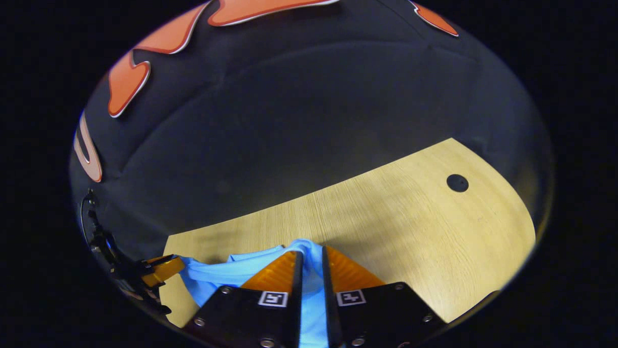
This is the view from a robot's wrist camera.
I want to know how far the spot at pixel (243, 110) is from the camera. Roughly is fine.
The camera is 7 in from the spot at pixel (243, 110).
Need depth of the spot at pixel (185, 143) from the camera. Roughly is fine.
Around 7 in.
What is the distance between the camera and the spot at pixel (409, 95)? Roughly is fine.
I'd say 7 in.
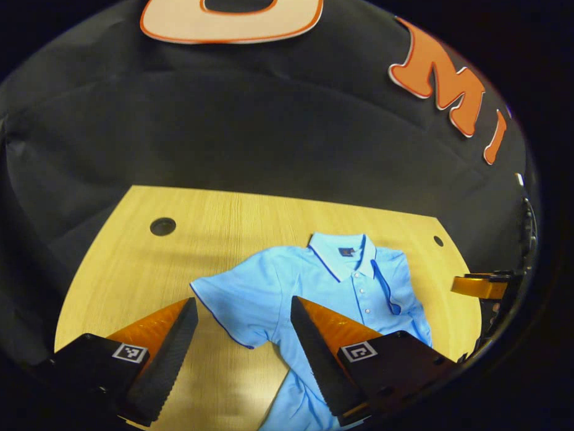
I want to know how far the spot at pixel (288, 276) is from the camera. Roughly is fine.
The camera is 13 in from the spot at pixel (288, 276).
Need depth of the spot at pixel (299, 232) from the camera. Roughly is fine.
Around 16 in.
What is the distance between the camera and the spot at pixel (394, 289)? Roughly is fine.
I'd say 13 in.
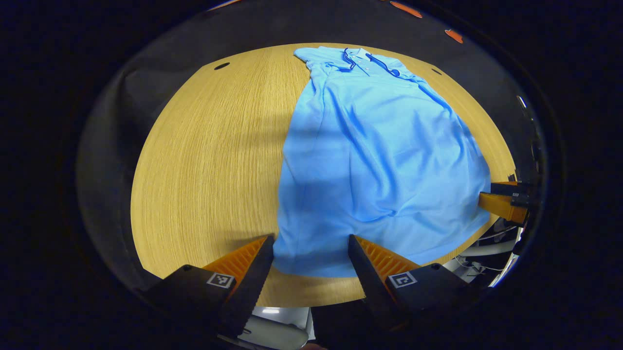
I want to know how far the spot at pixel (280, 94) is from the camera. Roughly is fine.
The camera is 9 in from the spot at pixel (280, 94).
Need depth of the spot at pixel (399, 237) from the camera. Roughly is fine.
Around 6 in.
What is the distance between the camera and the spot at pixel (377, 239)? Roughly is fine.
I'd say 6 in.
